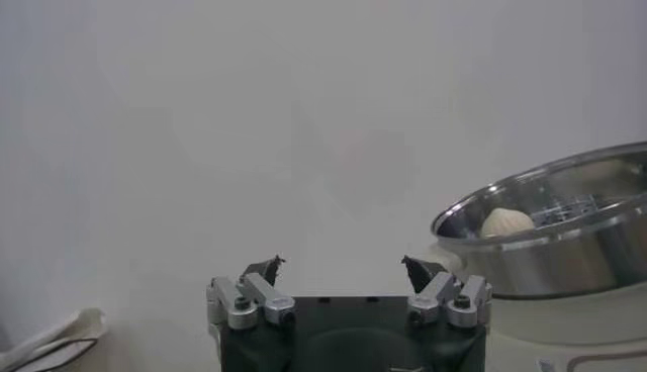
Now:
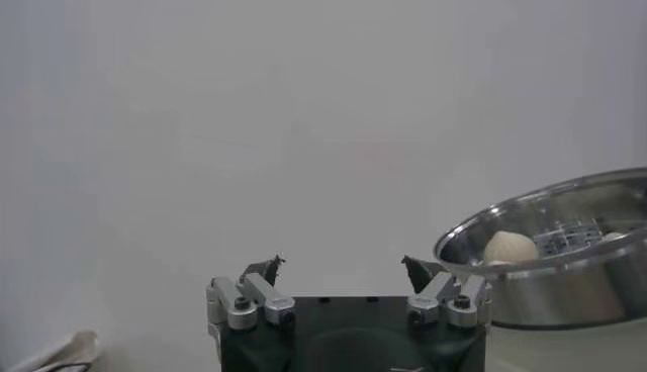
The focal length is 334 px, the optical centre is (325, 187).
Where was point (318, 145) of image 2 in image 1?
[318, 125]
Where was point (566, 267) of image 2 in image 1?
[559, 237]
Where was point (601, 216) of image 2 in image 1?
[598, 193]
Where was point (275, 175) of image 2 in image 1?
[275, 156]
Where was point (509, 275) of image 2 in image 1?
[503, 246]
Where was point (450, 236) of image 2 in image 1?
[448, 213]
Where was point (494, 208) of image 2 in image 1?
[492, 187]
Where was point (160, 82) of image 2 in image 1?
[159, 63]
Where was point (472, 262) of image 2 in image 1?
[469, 236]
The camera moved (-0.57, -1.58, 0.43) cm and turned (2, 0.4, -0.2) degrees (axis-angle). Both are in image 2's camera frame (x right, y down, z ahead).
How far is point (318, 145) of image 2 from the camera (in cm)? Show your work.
Same point in image 1: (318, 125)
Lens distortion: small
Corrected for the turn = (318, 125) rotated by (-2, -0.4, 0.2) degrees = (316, 137)
Disparity in y = 137 - 145 = -8 px, too small to triangulate
Depth ~ 70.6 cm
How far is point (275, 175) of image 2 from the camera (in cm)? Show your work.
Same point in image 1: (275, 156)
Lens distortion: small
Corrected for the turn = (275, 156) rotated by (-2, -0.4, 0.2) degrees = (273, 168)
Disparity in y = 168 - 175 = -7 px, too small to triangulate
Depth ~ 69.6 cm
